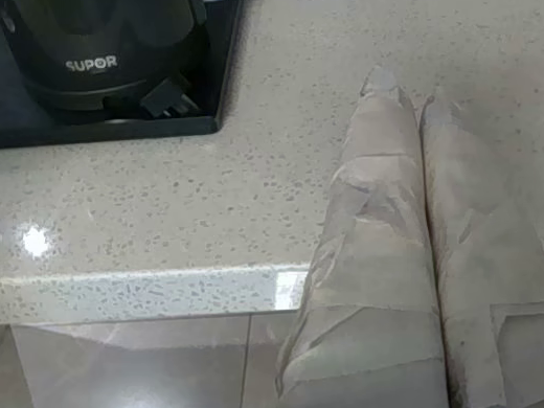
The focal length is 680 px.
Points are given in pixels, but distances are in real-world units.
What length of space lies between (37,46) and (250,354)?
40.34 inches

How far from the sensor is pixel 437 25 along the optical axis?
1.606 feet

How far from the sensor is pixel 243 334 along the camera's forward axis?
1404 millimetres

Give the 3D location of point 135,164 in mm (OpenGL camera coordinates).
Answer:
(-81, 24, -423)

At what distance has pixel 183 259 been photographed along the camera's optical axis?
37.1cm

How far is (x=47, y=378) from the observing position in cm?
141.1

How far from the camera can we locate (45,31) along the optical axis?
430 millimetres

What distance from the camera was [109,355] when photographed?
4.681 ft

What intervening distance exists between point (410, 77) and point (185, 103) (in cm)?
15.1

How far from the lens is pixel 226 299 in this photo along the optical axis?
0.38m

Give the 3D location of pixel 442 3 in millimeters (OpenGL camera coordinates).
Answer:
(133, 157, -509)

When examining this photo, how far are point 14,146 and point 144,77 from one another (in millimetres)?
92

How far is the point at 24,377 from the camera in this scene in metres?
1.42

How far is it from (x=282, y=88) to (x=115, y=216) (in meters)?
0.14

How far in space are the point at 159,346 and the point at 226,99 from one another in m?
1.05

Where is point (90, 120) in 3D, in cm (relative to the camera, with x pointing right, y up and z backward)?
(-11.7, 5.5, -45.7)

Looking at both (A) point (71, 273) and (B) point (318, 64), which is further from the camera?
(B) point (318, 64)

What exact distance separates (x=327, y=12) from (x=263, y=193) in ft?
0.64

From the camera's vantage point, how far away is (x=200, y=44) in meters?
0.47

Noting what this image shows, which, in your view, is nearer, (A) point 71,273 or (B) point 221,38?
(A) point 71,273
